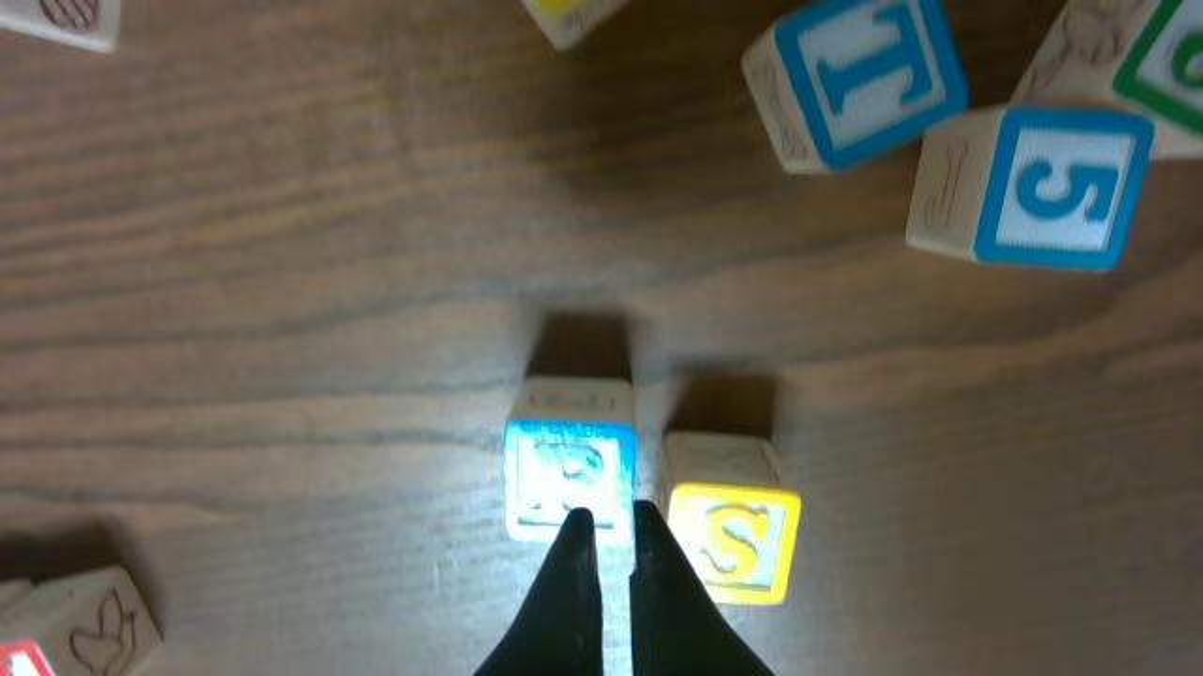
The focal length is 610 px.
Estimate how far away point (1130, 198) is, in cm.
11.9
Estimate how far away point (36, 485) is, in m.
0.18
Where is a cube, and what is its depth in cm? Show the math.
Position in the image: (734, 509)
Opposite edges: (722, 601), (735, 436)
Apparent size = sqrt((735 - 722)^2 + (601 - 436)^2) = 166 px
True size ≈ 4.1 cm
Depth = focal length * true size / apparent size = 610 * 4.1 / 166 = 15.1 cm
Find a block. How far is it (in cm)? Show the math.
Position in the image: (1029, 179)
Opposite edges: (1023, 266), (1035, 107)
Apparent size = sqrt((1035 - 1023)^2 + (266 - 107)^2) = 159 px
True size ≈ 3.1 cm
Depth = focal length * true size / apparent size = 610 * 3.1 / 159 = 11.9 cm
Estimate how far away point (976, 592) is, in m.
0.18
